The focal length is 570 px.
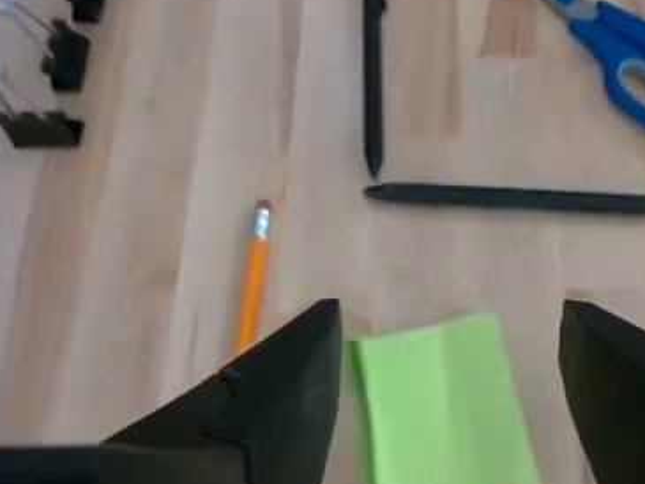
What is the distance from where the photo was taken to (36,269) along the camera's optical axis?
0.29 meters

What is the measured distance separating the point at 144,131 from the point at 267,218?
0.08 meters

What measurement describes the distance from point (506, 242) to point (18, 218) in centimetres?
23.3

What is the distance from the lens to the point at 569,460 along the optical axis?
22.5 centimetres

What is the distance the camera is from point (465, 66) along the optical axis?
11.64 inches

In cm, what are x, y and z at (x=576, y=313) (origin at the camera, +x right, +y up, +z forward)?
(4.5, -1.3, 9.7)

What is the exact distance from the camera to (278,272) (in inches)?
10.66

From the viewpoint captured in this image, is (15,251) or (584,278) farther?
(15,251)

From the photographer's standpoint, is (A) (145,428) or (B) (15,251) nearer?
(A) (145,428)

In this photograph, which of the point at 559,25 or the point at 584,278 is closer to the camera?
the point at 584,278

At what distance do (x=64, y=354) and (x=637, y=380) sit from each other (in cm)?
25.2

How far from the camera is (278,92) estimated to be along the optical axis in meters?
0.30

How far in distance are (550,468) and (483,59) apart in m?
0.20

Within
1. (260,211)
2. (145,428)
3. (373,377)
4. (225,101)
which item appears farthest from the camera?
(225,101)

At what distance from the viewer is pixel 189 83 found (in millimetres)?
314

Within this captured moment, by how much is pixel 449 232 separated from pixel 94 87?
20.2 cm

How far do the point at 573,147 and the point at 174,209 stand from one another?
19.8 cm

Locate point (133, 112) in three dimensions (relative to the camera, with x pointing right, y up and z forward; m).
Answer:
(-0.096, 0.067, 0.312)

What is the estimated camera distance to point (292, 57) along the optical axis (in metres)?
0.31

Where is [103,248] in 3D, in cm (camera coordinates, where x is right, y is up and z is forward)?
(-10.1, -0.3, 28.7)

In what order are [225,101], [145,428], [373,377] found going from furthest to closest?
[225,101] → [373,377] → [145,428]

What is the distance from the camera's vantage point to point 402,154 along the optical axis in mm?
283

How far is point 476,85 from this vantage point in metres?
0.29
